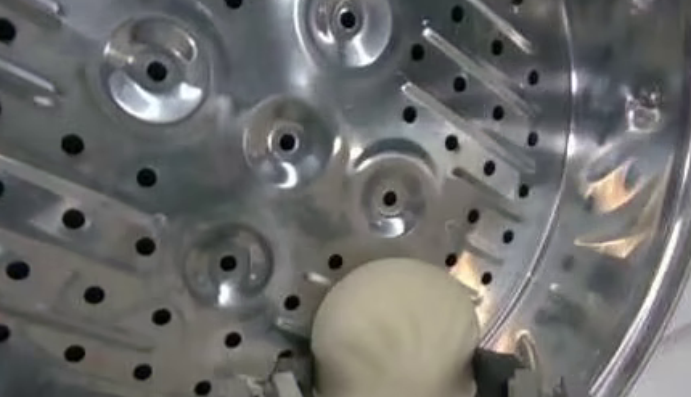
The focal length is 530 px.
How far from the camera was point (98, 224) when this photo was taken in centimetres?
18.6

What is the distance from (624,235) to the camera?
0.730 ft

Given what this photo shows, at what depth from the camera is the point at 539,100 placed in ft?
0.79

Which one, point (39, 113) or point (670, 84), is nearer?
point (39, 113)

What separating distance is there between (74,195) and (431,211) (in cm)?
13.9

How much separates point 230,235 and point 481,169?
0.11 meters

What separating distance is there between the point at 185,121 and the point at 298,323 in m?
0.10

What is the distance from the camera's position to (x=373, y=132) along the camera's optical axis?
0.22 meters

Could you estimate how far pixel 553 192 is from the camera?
249 millimetres

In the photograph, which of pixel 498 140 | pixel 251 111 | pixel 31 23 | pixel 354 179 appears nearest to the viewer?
pixel 31 23

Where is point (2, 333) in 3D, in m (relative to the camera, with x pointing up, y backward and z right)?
(-0.047, -0.184, -0.118)

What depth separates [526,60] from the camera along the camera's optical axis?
9.36 inches

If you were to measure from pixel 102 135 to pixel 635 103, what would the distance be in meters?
0.21

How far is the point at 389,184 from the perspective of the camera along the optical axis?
0.22 metres

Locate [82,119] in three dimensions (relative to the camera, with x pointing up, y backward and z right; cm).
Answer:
(2.5, -17.8, -8.5)

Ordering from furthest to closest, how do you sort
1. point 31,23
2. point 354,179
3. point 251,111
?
point 354,179 > point 251,111 > point 31,23

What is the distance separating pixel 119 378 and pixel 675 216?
8.87 inches

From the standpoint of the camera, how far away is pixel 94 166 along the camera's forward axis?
182 millimetres

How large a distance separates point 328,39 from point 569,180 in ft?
0.42

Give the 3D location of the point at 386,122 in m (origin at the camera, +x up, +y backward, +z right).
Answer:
(0.031, -0.219, 0.017)

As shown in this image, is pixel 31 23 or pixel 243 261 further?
pixel 243 261

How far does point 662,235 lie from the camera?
208mm

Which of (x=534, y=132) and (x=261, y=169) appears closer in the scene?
(x=261, y=169)
